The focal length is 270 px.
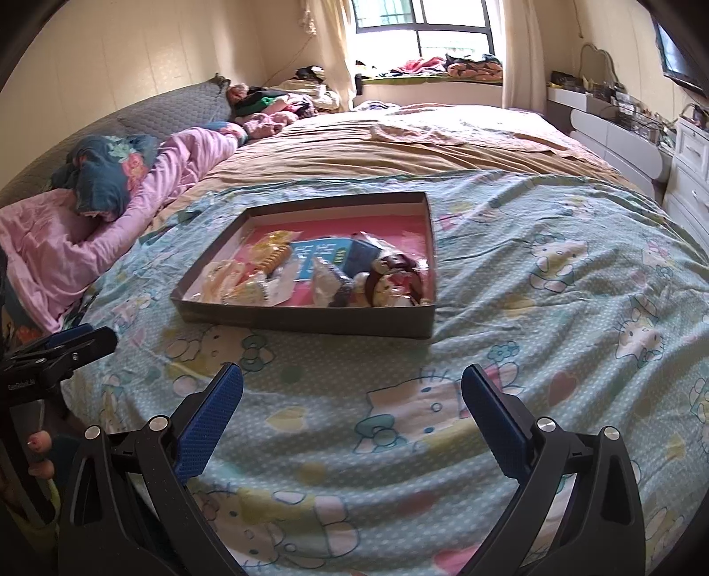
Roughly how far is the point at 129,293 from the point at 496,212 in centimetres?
64.4

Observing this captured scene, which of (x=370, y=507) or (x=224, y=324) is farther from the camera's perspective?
(x=224, y=324)

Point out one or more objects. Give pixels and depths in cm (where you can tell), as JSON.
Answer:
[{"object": "jewelry", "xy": [390, 279]}, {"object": "shallow grey box", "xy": [310, 319], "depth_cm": 24.0}, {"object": "cartoon-cat bedsheet", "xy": [532, 355], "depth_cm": 18.8}]

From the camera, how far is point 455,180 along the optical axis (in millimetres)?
457

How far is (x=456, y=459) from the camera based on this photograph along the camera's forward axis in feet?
0.468

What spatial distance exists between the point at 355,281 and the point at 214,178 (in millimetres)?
907

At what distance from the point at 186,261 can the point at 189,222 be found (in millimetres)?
215

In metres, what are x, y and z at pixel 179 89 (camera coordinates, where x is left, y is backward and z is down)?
(1.281, -1.285, -1.505)

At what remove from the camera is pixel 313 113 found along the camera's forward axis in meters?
1.827

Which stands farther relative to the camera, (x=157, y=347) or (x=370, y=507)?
(x=157, y=347)

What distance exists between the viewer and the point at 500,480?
12.5cm

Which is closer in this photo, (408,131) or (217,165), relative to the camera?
(408,131)

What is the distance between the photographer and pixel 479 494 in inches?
4.79

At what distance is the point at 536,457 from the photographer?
2.05 inches

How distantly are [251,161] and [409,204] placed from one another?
0.786m

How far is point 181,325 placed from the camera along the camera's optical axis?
29.6cm

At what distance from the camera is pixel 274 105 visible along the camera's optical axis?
64.33 inches

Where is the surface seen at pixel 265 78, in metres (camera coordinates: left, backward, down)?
(0.933, -2.163, -2.309)
